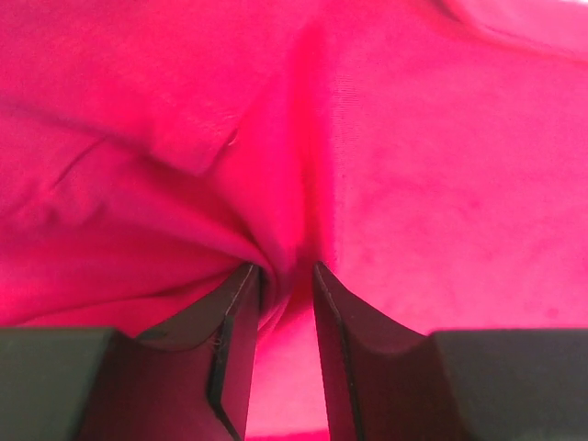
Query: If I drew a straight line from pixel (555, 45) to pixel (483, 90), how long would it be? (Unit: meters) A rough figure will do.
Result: Taking depth into account, pixel (555, 45) and pixel (483, 90) are 0.03 m apart.
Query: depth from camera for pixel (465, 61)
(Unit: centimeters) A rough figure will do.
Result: Along the camera's viewing axis, pixel (465, 61) is 14 cm out.
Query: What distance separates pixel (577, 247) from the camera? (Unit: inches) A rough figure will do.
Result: The distance from the camera to pixel (577, 247) is 8 in.
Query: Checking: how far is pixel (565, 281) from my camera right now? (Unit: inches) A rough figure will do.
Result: The distance between the lens and pixel (565, 281) is 9 in.
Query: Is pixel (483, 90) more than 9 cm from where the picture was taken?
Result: Yes
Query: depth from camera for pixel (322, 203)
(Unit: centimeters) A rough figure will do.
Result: Seen from the camera, pixel (322, 203) lies at a depth of 15 cm.
